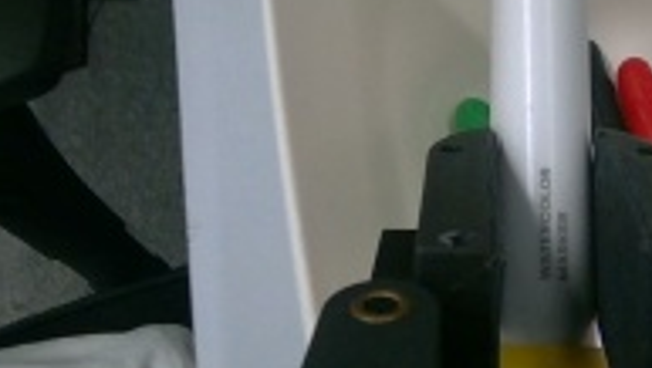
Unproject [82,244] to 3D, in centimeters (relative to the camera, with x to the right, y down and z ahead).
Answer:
(-16.5, 4.1, 55.9)

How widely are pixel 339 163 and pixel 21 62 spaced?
0.234 metres

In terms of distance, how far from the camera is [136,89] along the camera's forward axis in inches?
50.70

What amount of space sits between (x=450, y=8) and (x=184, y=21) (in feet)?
0.512

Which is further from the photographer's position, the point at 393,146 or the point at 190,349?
the point at 190,349

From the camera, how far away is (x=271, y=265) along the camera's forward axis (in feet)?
0.978

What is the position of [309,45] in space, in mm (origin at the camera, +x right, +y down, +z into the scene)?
(-3, -31, 165)

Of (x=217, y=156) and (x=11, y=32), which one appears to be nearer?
(x=217, y=156)

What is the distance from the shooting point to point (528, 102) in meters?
0.096

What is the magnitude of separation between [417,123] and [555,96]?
0.494ft

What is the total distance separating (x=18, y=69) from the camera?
34.6 centimetres

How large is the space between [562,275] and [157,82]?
124.0 cm

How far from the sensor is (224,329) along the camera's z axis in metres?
0.296

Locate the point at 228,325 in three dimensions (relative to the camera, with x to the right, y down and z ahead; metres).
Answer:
(-0.035, 0.054, 0.296)

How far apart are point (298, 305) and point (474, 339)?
0.713 ft

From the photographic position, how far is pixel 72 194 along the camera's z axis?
51.5 centimetres

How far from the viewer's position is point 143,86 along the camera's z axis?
1288mm

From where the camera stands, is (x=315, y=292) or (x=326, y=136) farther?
(x=326, y=136)

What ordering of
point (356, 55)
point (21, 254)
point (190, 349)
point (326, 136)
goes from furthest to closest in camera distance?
point (21, 254)
point (190, 349)
point (356, 55)
point (326, 136)

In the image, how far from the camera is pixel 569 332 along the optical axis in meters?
0.090

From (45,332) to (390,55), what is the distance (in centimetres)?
42.1

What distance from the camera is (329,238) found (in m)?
0.141

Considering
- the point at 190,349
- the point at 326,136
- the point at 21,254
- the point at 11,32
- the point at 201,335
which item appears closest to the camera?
the point at 326,136
